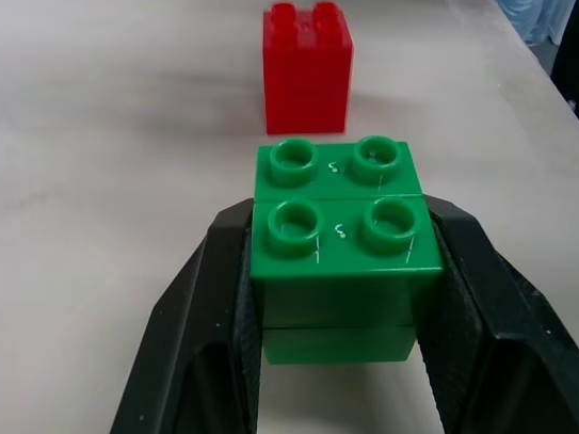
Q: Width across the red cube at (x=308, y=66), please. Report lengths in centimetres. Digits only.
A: 3.0
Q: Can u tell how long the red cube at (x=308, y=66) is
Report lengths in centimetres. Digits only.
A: 4.7
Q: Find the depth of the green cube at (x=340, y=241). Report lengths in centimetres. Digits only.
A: 7.4
